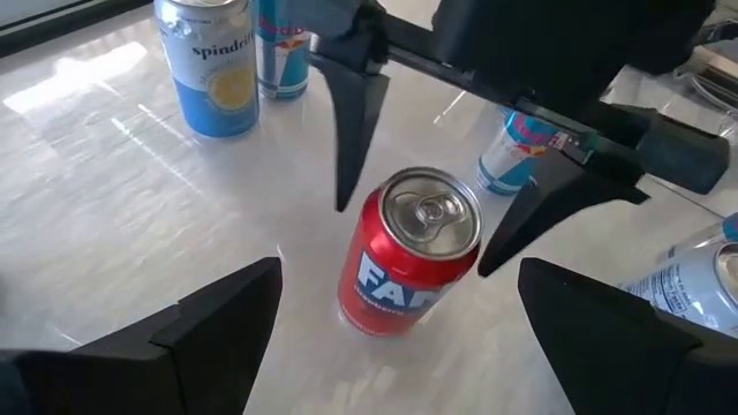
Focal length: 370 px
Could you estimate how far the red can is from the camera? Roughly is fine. ~175 millimetres
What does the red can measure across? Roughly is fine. ~60 millimetres
